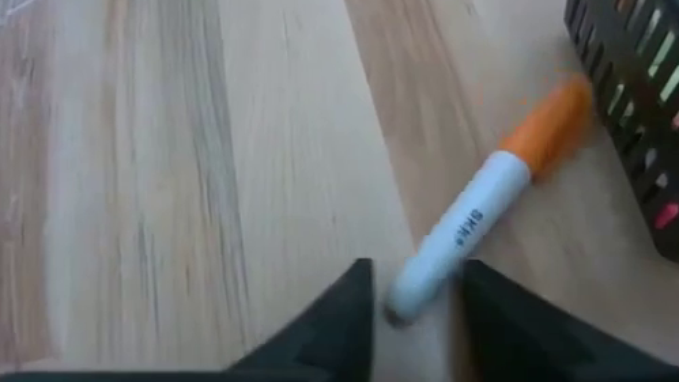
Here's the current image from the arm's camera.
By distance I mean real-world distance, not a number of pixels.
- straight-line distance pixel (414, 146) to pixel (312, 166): 1 in
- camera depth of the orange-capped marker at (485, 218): 3 in
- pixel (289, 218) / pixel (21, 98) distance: 3 in
